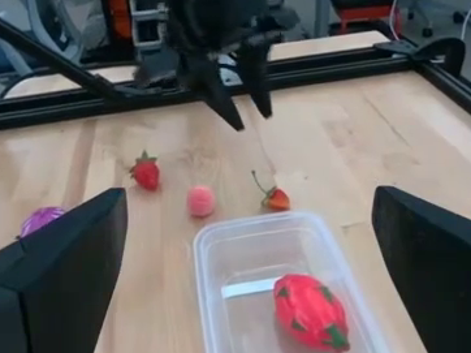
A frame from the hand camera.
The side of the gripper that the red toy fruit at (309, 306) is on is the right.
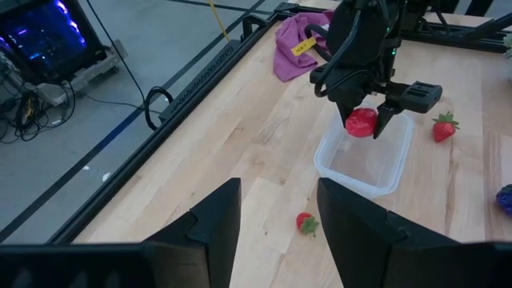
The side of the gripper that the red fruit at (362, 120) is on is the right.
